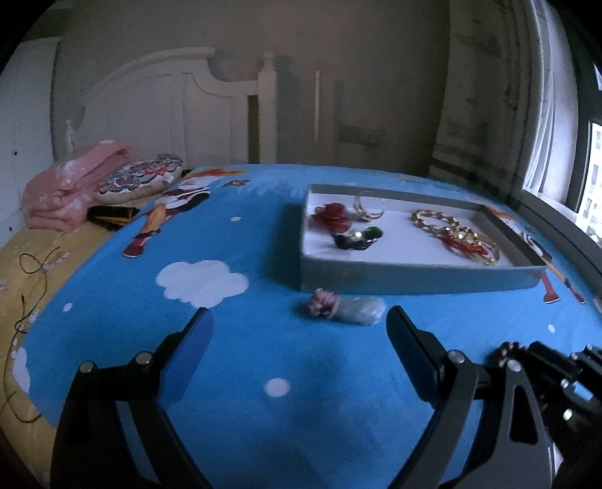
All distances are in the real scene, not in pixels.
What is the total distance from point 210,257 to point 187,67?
105.1 centimetres

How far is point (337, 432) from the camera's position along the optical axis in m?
0.090

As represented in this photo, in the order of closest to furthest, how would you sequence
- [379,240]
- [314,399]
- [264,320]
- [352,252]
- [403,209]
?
[314,399], [264,320], [352,252], [379,240], [403,209]

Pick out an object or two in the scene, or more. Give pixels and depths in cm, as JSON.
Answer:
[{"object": "small pink charm", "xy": [344, 306], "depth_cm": 15.2}]

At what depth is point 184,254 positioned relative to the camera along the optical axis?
8.61 inches

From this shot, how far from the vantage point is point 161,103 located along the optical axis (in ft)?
2.635

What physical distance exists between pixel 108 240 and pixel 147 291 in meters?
0.152

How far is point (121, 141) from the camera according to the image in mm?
887

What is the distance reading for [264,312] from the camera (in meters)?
0.161

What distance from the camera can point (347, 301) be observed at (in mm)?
154

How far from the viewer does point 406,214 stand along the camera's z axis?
305 mm

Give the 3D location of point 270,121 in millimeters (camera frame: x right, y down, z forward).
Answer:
(-122, -518, 852)

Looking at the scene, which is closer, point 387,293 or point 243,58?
point 387,293

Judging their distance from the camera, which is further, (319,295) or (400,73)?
(400,73)

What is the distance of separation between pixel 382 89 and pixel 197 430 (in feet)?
3.612

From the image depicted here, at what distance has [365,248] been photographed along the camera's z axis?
0.227m

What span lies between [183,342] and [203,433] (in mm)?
59

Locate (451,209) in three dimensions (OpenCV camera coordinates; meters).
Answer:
(0.235, -0.059, 0.303)
